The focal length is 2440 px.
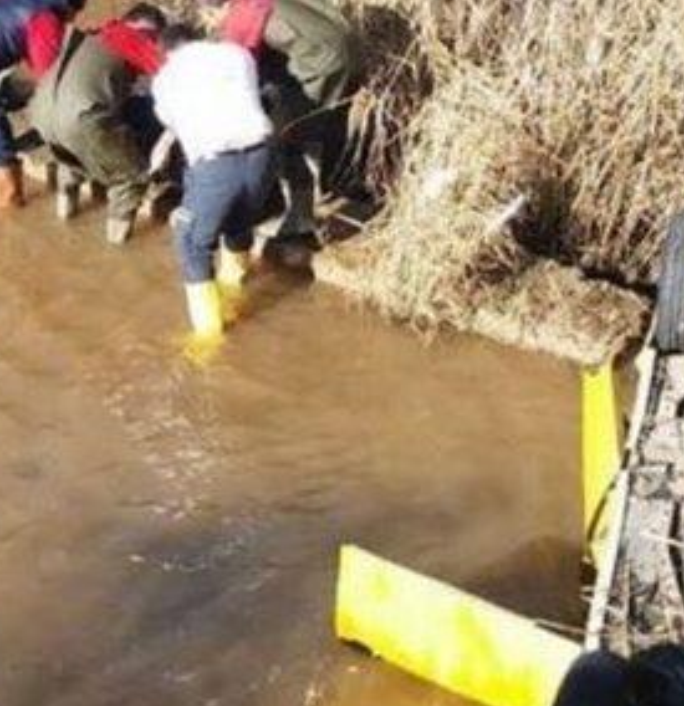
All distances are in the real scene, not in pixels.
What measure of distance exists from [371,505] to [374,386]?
1.06m

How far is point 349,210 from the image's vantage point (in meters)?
11.6

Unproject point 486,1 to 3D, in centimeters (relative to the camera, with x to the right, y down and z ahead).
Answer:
(67, -162, 1138)

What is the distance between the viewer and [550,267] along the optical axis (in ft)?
35.7

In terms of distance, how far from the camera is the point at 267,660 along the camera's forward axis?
334 inches

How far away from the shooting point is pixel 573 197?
11159 millimetres

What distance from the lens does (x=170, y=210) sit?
38.9ft

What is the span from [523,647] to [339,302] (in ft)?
11.2

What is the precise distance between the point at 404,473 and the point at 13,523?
5.19ft

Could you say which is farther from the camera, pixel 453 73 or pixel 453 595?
pixel 453 73

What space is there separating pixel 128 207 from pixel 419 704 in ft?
13.1

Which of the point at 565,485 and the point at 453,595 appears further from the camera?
the point at 565,485

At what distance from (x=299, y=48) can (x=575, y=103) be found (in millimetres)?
1258

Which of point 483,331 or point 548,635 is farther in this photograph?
point 483,331

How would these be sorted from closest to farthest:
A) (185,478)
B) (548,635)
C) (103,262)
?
(548,635) < (185,478) < (103,262)

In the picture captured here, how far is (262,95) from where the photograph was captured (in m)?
10.9

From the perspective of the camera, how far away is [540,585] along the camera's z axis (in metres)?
9.01

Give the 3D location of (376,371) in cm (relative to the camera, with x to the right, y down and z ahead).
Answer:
(15, 8, 1058)

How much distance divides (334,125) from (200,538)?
298cm

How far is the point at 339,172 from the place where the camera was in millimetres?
11852

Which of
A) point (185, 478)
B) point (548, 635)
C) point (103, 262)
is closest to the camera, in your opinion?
point (548, 635)

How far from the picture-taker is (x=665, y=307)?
8.52 meters

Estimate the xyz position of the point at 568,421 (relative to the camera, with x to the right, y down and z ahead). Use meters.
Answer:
(0.95, 0.29, 10.20)
